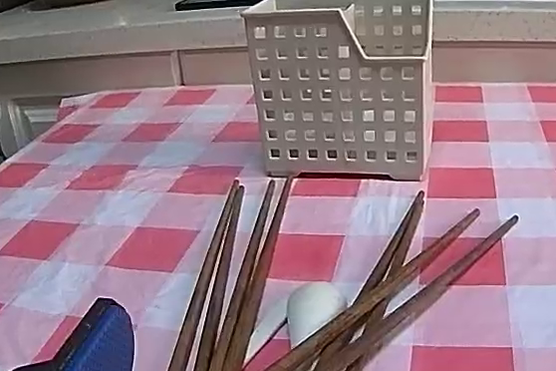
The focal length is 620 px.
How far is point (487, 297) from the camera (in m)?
0.365
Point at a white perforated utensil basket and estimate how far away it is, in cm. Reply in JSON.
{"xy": [342, 68], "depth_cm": 48.6}
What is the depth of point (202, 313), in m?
0.364
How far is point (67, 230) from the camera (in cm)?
46.8
